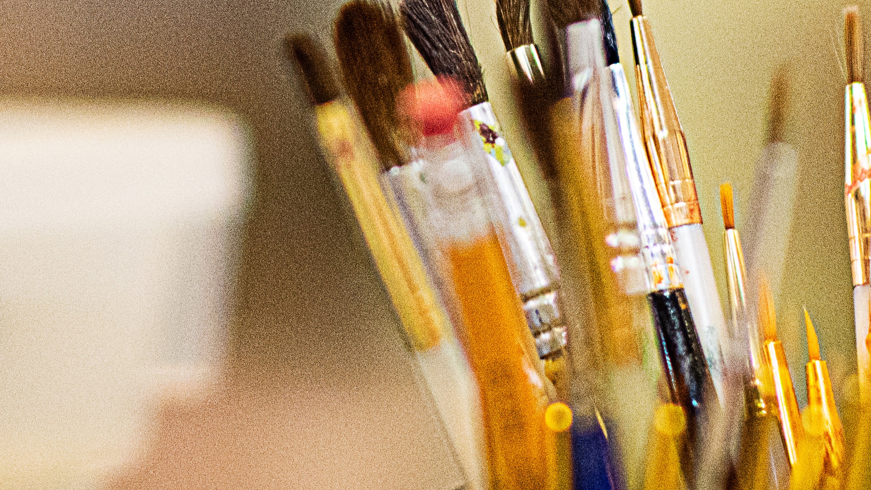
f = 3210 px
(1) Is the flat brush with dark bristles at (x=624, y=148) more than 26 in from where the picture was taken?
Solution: No.
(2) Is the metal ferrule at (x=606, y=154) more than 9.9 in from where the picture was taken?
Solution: Yes.
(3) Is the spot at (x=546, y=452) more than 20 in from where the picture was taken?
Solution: No.
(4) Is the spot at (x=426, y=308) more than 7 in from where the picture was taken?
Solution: Yes.
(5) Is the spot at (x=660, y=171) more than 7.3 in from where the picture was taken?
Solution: Yes.
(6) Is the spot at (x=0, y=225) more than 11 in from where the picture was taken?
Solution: Yes.
